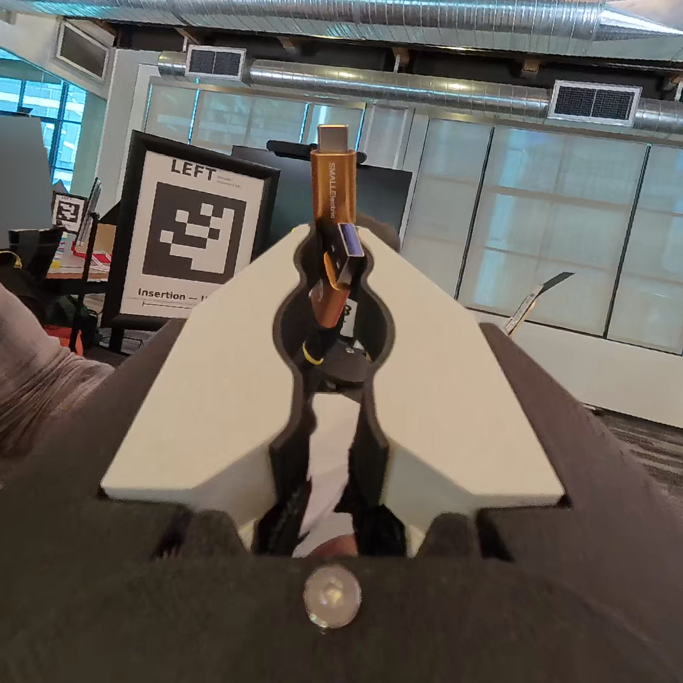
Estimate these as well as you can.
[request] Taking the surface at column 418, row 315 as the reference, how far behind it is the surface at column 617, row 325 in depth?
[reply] Measured from the camera, the surface at column 617, row 325 sits behind the surface at column 418, row 315 by 475.4 centimetres.
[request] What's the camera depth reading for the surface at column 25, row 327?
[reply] The surface at column 25, row 327 appears at a camera distance of 42.5 centimetres.
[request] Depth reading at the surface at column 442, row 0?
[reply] The estimated depth of the surface at column 442, row 0 from the camera is 276.4 centimetres.
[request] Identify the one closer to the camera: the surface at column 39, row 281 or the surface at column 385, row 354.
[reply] Of the surface at column 39, row 281 and the surface at column 385, row 354, the one in front from the camera's view is the surface at column 385, row 354.
